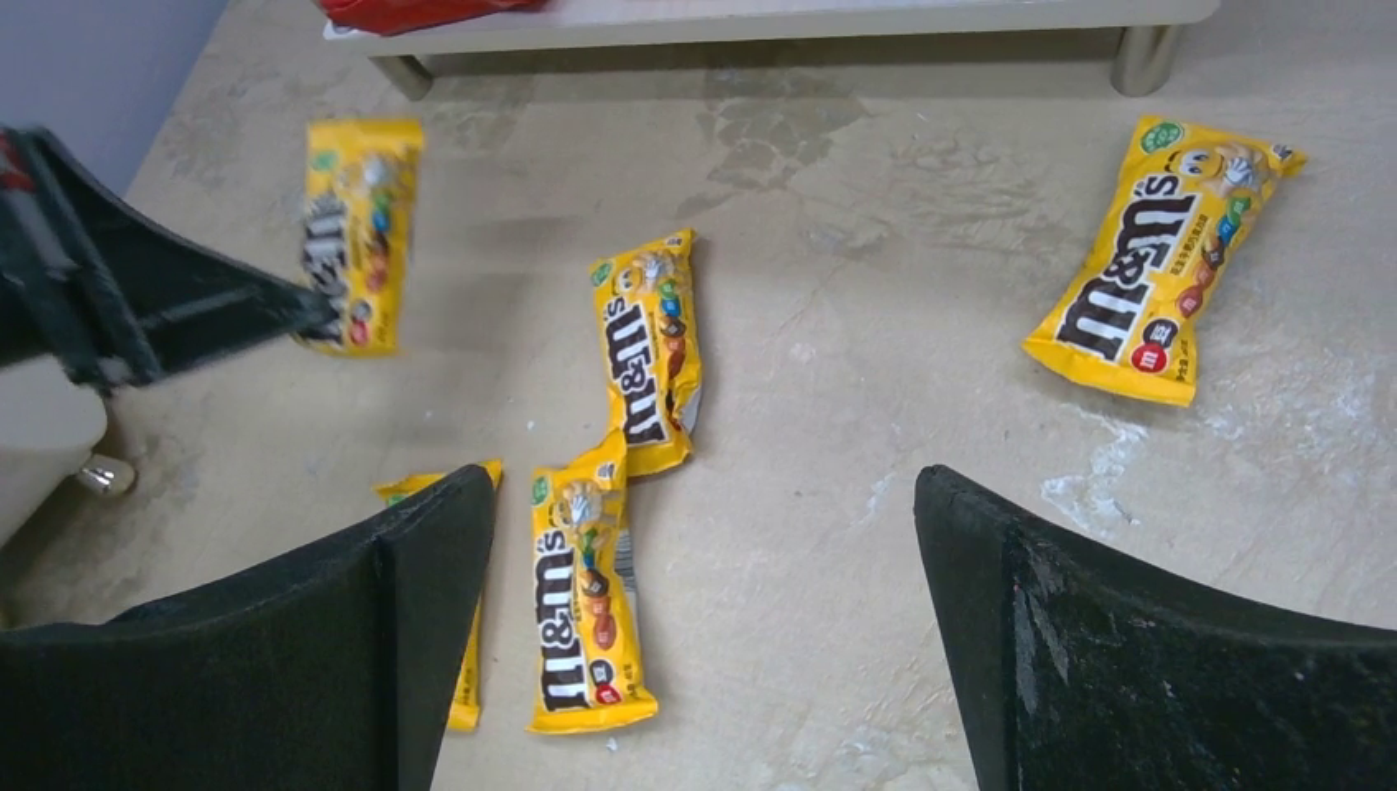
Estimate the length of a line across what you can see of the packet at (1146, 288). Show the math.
True size ≈ 11.6 cm
Opposite edges: (1099, 388), (1221, 132)
Size in pixels = √((1221 − 1099)² + (388 − 132)²) = 284 px
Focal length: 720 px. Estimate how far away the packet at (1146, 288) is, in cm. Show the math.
Distance from the camera = focal length × true size / size in pixels = 720 × 11.6 / 284 = 29.4 cm
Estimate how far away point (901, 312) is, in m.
0.337
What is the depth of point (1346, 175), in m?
0.292
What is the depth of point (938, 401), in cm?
31.8
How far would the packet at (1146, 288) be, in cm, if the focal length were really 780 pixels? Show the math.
Distance from the camera = focal length × true size / size in pixels = 780 × 11.6 / 284 = 31.9 cm
